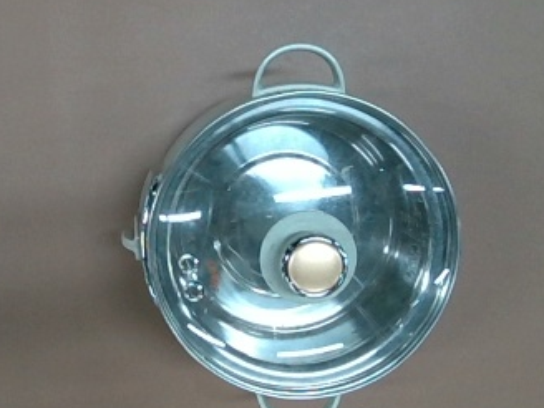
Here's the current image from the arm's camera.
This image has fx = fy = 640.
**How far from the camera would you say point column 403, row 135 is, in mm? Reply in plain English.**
Point column 403, row 135 lies at roughly 501 mm from the camera.

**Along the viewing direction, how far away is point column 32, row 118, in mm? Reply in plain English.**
Looking through the camera, point column 32, row 118 is about 582 mm away.

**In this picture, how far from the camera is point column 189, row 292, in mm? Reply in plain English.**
In this image, the depth of point column 189, row 292 is roughly 499 mm.

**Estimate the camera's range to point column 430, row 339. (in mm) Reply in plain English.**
From the viewpoint of this photo, point column 430, row 339 is 659 mm away.

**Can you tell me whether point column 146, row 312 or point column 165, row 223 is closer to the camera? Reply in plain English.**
Between point column 165, row 223 and point column 146, row 312, the nearer to the camera turns out to be point column 165, row 223.

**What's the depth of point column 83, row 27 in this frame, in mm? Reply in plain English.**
From the viewpoint of this photo, point column 83, row 27 is 576 mm away.

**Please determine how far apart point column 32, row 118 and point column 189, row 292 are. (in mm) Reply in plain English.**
The direct distance between point column 32, row 118 and point column 189, row 292 works out to 235 mm.

